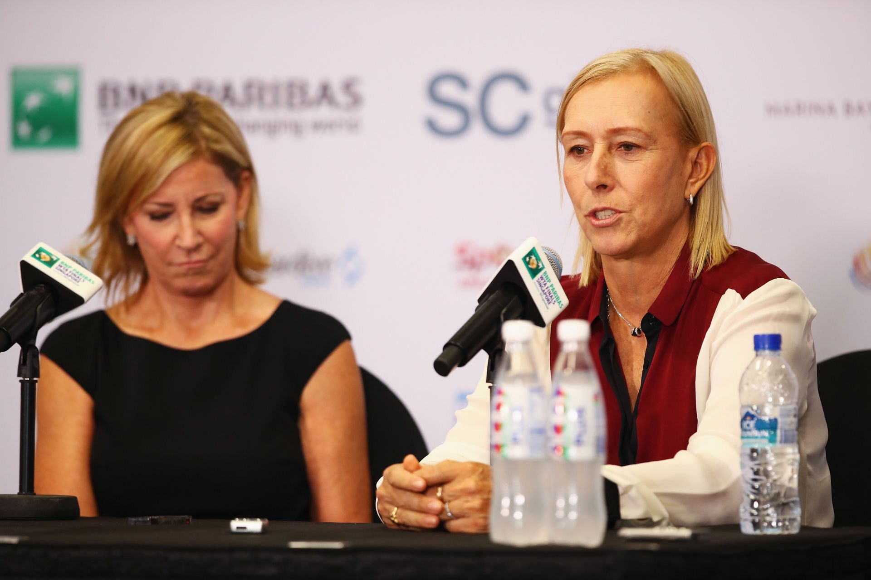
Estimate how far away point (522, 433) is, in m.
4.911
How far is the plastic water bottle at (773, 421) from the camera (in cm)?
511.5
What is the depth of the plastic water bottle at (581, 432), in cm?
490.2
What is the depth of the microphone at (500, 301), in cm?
511.6
